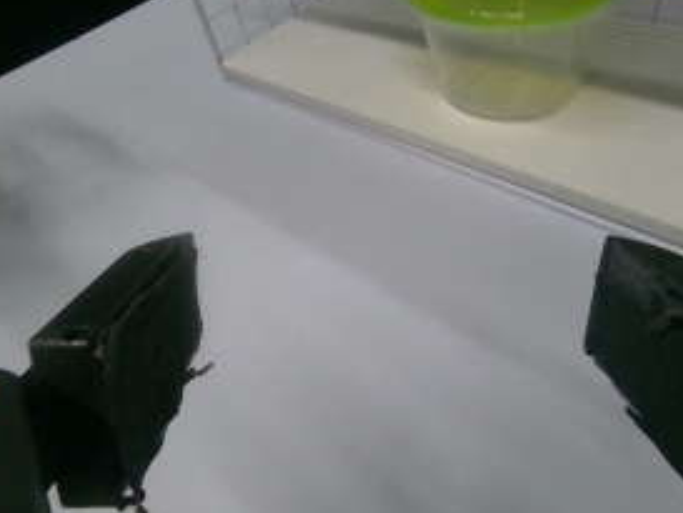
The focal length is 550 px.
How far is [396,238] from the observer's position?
261 millimetres

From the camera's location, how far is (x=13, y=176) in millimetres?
364

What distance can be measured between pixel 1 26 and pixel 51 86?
0.149 m

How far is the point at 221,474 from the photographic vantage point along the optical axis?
7.83 inches

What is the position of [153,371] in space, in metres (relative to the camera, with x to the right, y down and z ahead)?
(-0.026, 0.016, 0.076)

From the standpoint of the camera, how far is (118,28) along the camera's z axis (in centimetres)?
50.2

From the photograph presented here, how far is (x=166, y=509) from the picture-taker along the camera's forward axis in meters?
0.194

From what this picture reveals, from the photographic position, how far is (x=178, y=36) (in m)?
0.466

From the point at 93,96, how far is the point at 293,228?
9.75 inches

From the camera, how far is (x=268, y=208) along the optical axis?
0.292 meters

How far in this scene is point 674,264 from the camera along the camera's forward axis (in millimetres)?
82

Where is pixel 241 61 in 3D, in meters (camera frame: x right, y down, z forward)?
(-0.071, -0.139, 0.384)

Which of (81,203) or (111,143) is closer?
(81,203)

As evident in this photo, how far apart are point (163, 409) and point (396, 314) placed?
161 millimetres

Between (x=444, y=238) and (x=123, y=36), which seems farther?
(x=123, y=36)

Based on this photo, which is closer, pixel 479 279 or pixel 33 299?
pixel 479 279

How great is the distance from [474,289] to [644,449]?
85 millimetres
